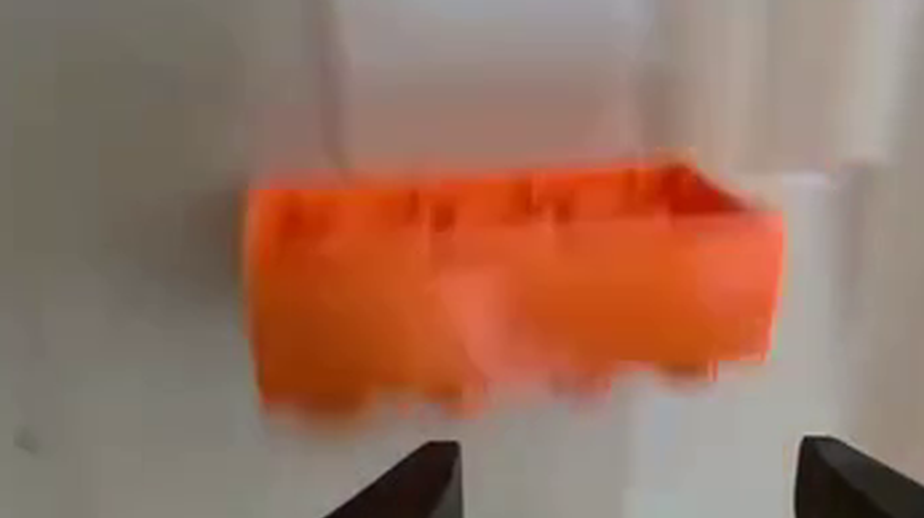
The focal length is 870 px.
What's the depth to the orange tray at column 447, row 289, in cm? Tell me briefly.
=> The orange tray at column 447, row 289 lies at roughly 10.3 centimeters from the camera.
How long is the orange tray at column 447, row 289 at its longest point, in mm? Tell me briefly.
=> The physical length of the orange tray at column 447, row 289 comes to roughly 65 millimeters.
